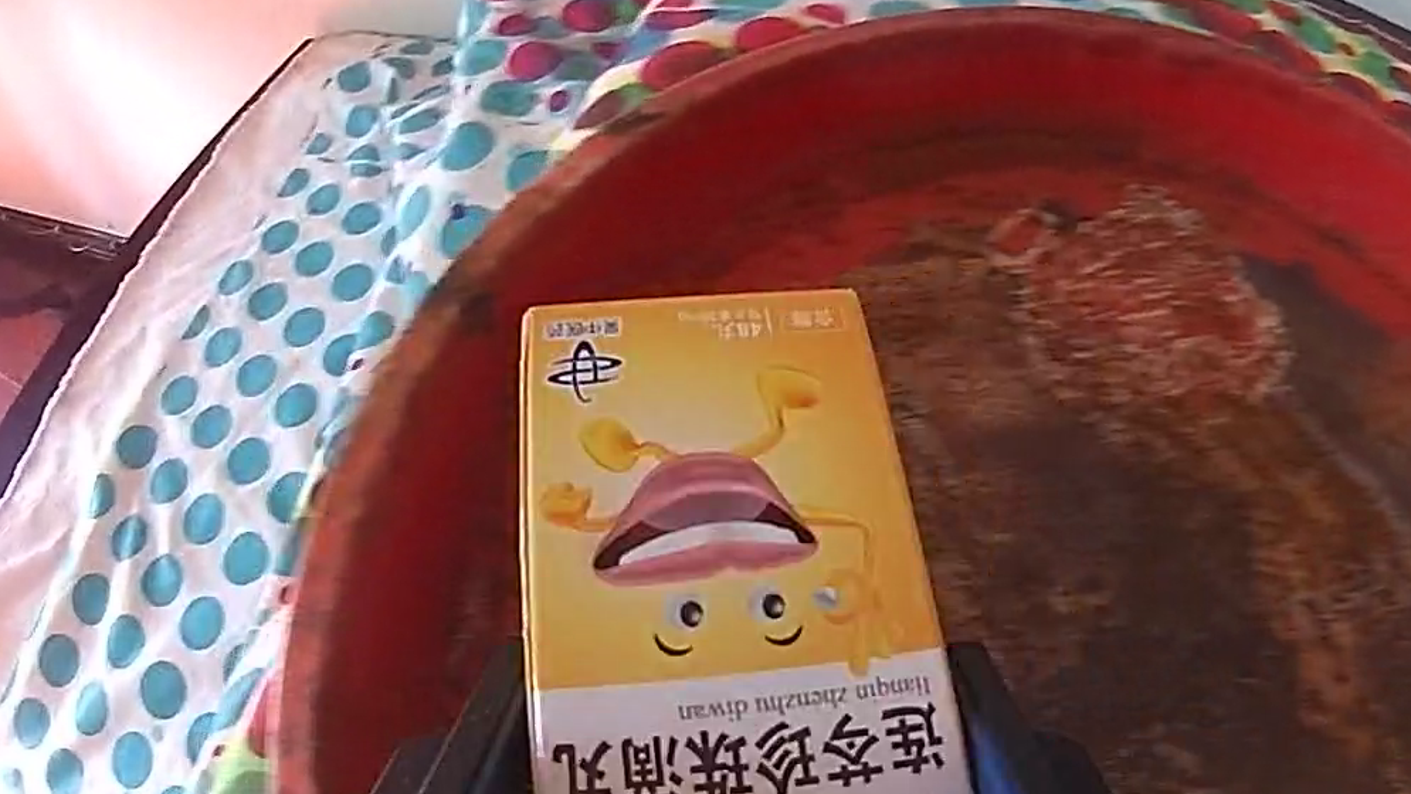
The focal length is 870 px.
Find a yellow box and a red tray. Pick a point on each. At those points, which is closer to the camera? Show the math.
Yellow box: pixel (742, 706), depth ≈ 9.9 cm
Red tray: pixel (1294, 489), depth ≈ 17.0 cm
Compare the depths: 9.9 < 17.0
Answer: yellow box
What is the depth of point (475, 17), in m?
0.363
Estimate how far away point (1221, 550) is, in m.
0.163
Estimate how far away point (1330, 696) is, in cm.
14.5
